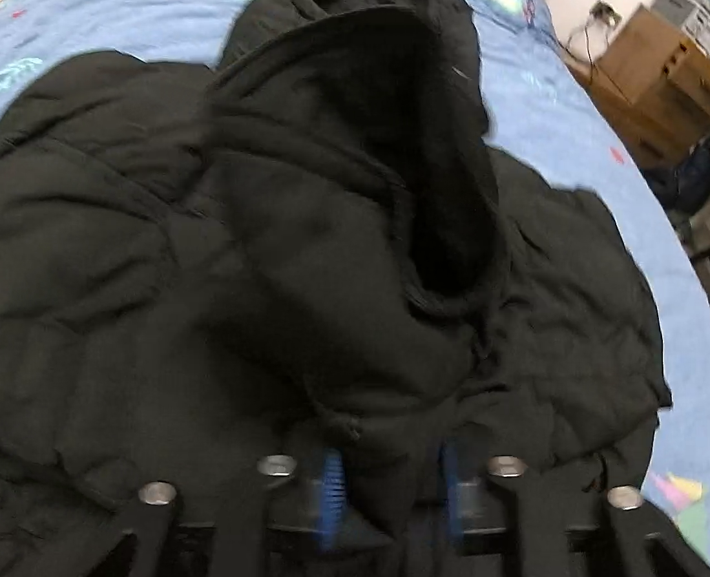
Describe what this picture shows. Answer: A dark, padded garment with a hood is spread over light blue patterned fabric, with a gripper's jaws at the bottom edge and brown furniture in the upper right corner.
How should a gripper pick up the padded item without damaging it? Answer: Pinch a thick fold of fabric and lift slowly.
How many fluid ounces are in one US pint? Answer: 16 US fluid ounces
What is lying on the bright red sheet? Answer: The sheet is light blue, with dark clothing on it.
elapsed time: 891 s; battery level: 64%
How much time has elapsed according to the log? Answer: The elapsed time is 891 seconds.
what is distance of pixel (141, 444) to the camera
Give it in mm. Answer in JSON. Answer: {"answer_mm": 137}
